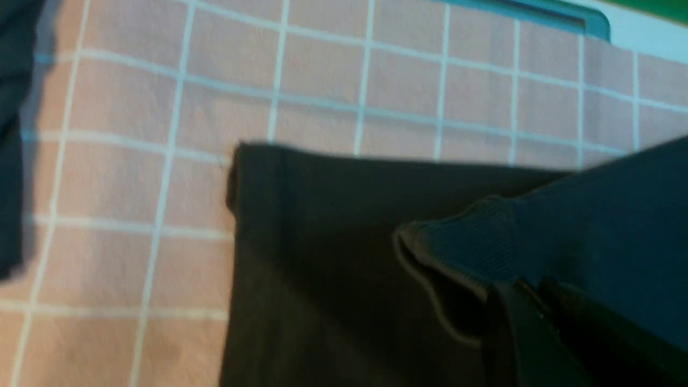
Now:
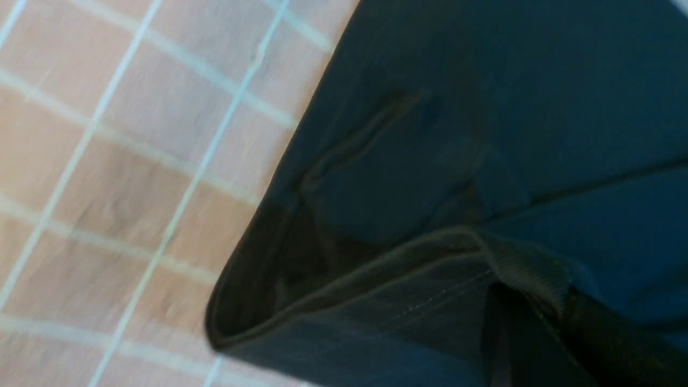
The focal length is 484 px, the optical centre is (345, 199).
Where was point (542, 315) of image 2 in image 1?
on the gripper
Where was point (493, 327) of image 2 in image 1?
on the gripper
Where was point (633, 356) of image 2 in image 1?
on the gripper
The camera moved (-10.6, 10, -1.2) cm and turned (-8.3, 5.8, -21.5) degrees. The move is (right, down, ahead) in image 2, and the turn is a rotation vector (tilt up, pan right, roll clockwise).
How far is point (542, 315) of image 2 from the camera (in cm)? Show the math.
Match in image 1: it moves with the camera, so can't triangulate
Estimated depth ≈ 10.0 cm
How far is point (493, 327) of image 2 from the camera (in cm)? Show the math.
Match in image 1: it moves with the camera, so can't triangulate
Estimated depth ≈ 10.9 cm
